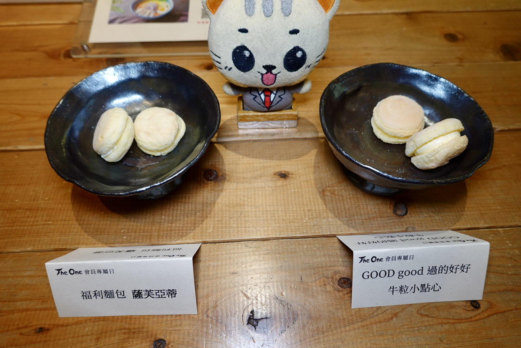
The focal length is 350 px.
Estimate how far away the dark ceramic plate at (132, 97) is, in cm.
32.0
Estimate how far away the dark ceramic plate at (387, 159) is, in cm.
32.4
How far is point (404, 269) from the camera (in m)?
0.257
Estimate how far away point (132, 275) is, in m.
0.248
